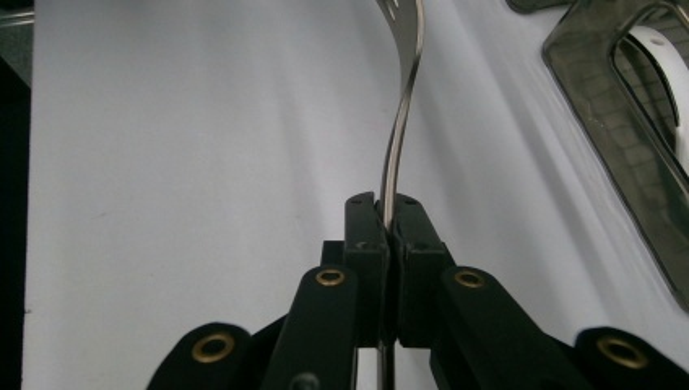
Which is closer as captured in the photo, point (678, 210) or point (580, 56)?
point (678, 210)

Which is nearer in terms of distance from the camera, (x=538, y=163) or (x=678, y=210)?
(x=678, y=210)

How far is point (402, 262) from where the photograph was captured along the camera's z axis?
0.076m

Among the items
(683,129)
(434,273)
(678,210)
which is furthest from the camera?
(683,129)

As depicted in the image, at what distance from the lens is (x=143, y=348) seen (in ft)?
0.444

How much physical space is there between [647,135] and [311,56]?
155 mm

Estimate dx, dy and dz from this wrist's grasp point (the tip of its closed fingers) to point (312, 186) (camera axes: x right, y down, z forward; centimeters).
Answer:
(-2.3, -1.1, 4.8)

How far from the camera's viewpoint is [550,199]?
162 mm

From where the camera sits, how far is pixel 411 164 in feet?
0.544

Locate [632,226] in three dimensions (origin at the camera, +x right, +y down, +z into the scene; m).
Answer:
(0.131, 0.014, 0.159)

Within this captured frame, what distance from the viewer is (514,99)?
0.591ft

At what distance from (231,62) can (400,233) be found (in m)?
0.145

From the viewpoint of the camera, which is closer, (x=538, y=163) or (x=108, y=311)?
(x=108, y=311)

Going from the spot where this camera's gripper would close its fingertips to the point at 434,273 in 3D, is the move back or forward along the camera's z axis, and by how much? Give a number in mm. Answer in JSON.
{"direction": "back", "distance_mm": 40}

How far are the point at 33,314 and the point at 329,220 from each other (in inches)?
4.82

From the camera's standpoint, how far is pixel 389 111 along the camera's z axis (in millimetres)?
175

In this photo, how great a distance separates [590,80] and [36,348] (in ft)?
0.850

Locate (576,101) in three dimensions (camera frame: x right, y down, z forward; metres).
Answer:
(0.115, -0.046, 0.174)

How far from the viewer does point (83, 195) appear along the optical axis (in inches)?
6.11

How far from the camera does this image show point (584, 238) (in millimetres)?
156

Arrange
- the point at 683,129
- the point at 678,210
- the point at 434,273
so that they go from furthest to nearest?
1. the point at 683,129
2. the point at 678,210
3. the point at 434,273

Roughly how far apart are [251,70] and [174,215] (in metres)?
0.082

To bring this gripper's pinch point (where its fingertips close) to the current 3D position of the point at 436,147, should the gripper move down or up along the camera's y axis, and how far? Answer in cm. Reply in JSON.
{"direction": "up", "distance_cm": 3.0}

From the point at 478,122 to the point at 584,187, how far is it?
5.7 centimetres

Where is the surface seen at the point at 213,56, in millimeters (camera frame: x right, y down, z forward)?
(-68, -72, 183)

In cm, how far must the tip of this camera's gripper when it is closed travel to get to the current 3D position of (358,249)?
3.8

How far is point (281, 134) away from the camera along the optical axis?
16.9 centimetres
